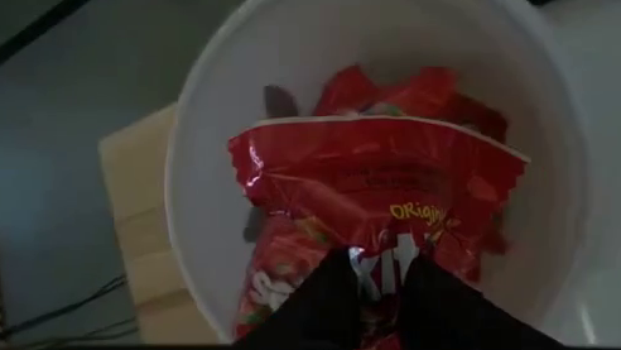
Question: I need to know which of the red candy packet at (x=376, y=181) and the white bucket at (x=188, y=154) is farther from the camera.
Answer: The white bucket.

Question: How far from the camera would you say the point at (x=615, y=234) is, in inches?
Answer: 7.4 in.

Question: Let me know the depth of the point at (x=91, y=244). Use inches.
Answer: 61.1 in.

Question: How far away from the viewer does the point at (x=174, y=67) sit, in inches?
Answer: 54.1 in.

Question: Compute the depth of the point at (x=39, y=34) in camera coordinates. Use inches.
Answer: 66.6 in.

Question: please estimate depth for the point at (x=172, y=269)
Use inches.
Answer: 12.5 in.

Question: How far apart, point to point, are the red candy packet at (x=376, y=181) and the white bucket at (x=188, y=154), in inches?
Answer: 3.5 in.

Question: depth from camera for the point at (x=340, y=186)
Use inches.
Answer: 4.2 in.

